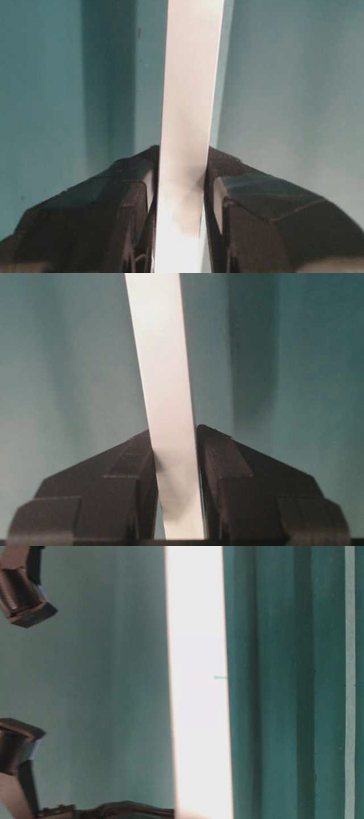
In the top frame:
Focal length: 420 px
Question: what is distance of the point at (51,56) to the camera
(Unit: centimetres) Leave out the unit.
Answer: 23.4

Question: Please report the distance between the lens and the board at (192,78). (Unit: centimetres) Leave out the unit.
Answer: 12.3

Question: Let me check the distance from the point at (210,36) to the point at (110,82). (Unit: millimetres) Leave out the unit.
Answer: 130

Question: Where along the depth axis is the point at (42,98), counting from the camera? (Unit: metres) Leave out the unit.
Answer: 0.242

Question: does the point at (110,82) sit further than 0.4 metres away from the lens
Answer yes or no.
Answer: No.

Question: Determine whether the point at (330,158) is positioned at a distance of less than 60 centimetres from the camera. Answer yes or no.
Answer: Yes.

